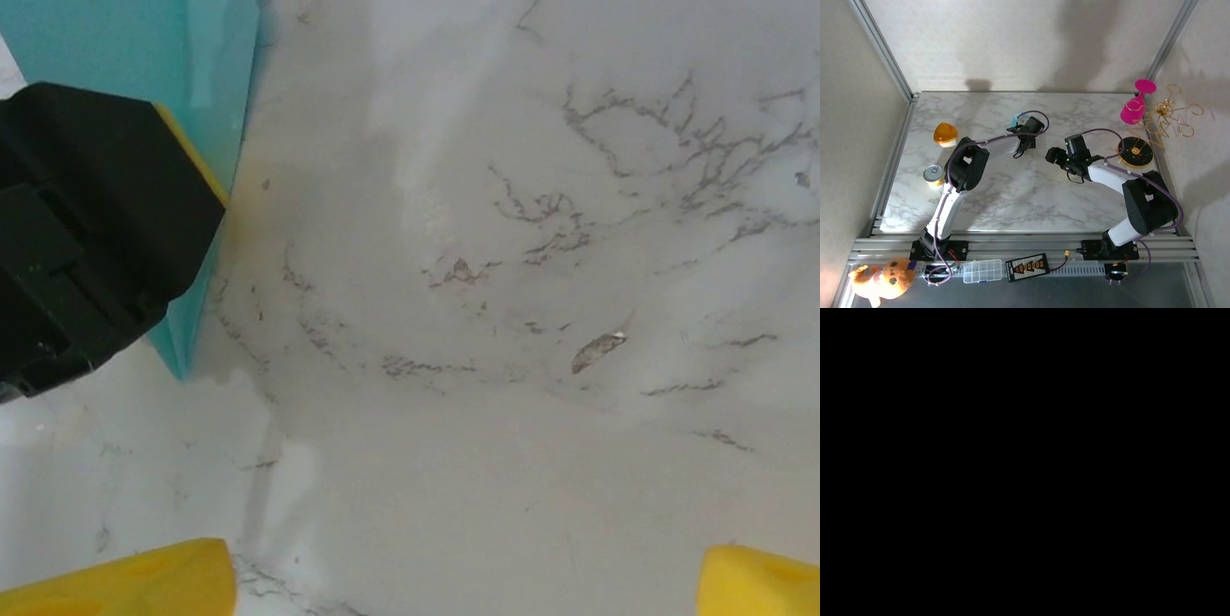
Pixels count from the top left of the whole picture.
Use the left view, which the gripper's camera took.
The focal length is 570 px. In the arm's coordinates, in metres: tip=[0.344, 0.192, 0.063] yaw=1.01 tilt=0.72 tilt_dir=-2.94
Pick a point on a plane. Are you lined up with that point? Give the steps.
Plane: at (219, 87)
Spot straight below the gripper: (576, 515)
Offset right in the image ~ -0.129 m
Offset up in the image ~ 0.138 m
Image right, in the arm's axes = (cos(yaw), sin(yaw)) = (cos(1.01), sin(1.01)) = (0.532, 0.847)
Image up, in the arm's axes = (-sin(yaw), cos(yaw)) = (-0.847, 0.532)
Move = offset right * image right + offset up * image up = -0.129 * (0.532, 0.847) + 0.138 * (-0.847, 0.532) = (-0.186, -0.036) m
Goal = tip + move = (0.344, 0.192) + (-0.186, -0.036) = (0.158, 0.156) m
Distance to move = sqrt((-0.186)**2 + (-0.036)**2) = 0.189 m
Lined up (within 0.02 m)? 0.189 >= 0.02, so no
